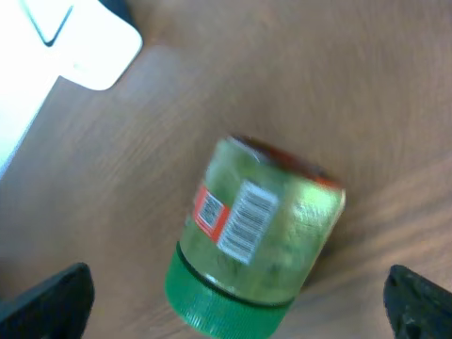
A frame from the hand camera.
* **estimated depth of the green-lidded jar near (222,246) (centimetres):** 13
